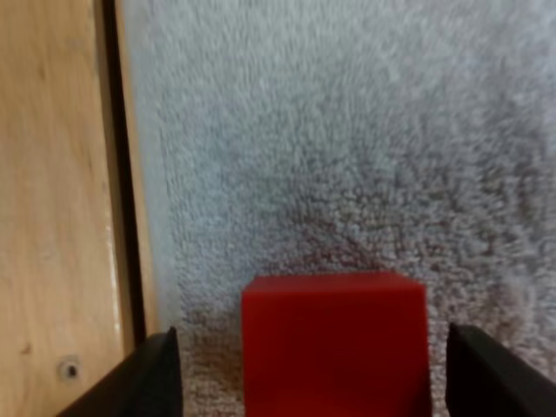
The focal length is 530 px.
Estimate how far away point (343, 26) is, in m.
0.152
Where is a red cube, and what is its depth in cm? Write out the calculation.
Position in the image: (334, 334)
Edges: (241, 344), (427, 344)
Apparent size = 427 - 241 = 186 px
True size ≈ 3.8 cm
Distance = focal length * true size / apparent size = 530 * 3.8 / 186 = 10.8 cm
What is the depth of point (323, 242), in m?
0.149
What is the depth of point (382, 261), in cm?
14.8
